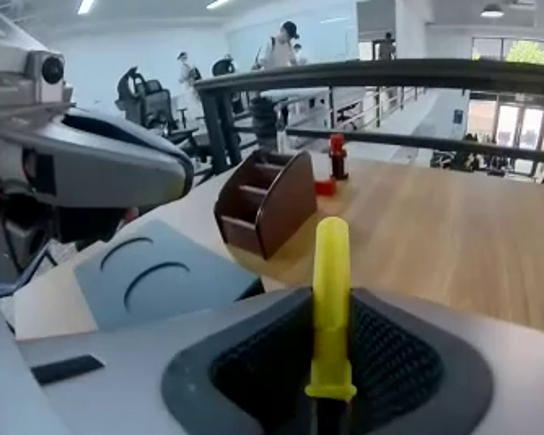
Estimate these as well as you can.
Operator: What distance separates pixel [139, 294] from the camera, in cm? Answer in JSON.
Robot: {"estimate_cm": 27.5}
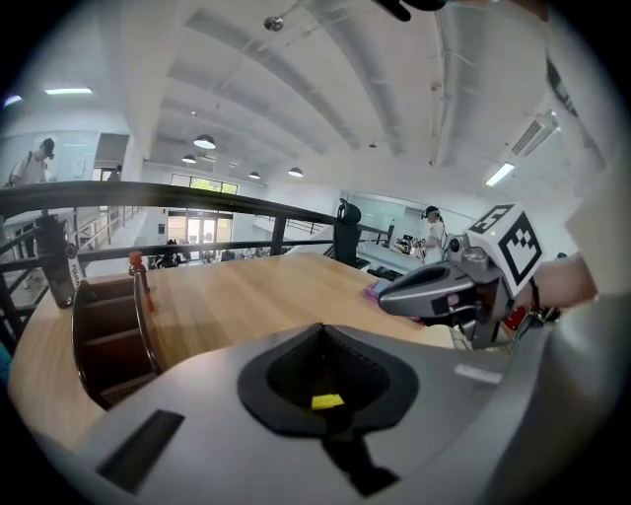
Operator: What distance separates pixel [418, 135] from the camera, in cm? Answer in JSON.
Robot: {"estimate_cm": 274.5}
